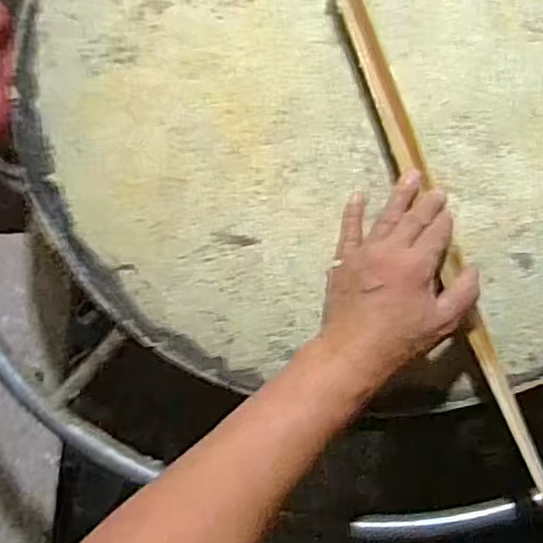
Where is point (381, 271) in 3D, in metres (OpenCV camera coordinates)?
(0.076, -0.001, 0.434)

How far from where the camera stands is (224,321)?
1.717 feet

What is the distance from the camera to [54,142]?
0.587 m

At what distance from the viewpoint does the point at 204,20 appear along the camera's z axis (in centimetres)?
58.3

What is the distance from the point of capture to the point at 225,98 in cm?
56.0

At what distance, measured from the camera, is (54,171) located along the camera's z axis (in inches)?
22.85

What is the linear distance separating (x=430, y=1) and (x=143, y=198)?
299 millimetres

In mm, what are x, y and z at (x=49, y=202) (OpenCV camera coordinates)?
(-171, -60, 574)

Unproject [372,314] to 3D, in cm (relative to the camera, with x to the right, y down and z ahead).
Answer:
(6.9, 2.7, 42.2)

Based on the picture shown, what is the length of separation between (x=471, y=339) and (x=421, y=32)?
273 mm

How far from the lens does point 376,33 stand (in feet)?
1.786

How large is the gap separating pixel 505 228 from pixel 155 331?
285 mm

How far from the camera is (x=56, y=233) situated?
57.0 cm

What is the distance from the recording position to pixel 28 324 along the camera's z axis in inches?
30.87

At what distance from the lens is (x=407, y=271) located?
0.429 metres
